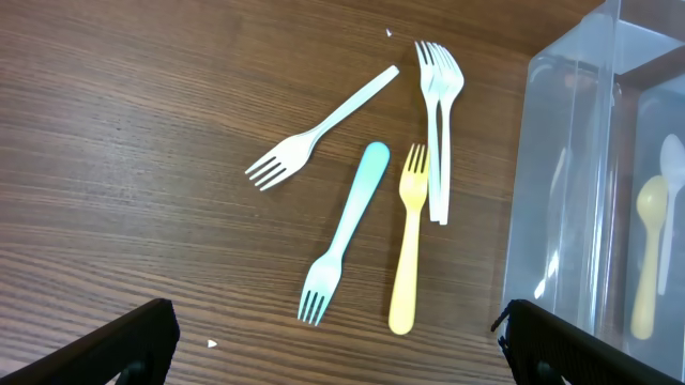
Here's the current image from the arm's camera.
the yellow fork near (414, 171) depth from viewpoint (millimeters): 307
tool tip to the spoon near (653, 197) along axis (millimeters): 247
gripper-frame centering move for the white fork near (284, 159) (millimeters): left: 48 / down: 28
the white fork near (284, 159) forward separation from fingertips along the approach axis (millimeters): 196
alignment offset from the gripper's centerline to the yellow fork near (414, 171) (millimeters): right: 63 / down: 46
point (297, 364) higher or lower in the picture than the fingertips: lower
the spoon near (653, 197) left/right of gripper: right
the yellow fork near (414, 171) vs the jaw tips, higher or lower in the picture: higher
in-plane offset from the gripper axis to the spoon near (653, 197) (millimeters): right: 320 / down: 88
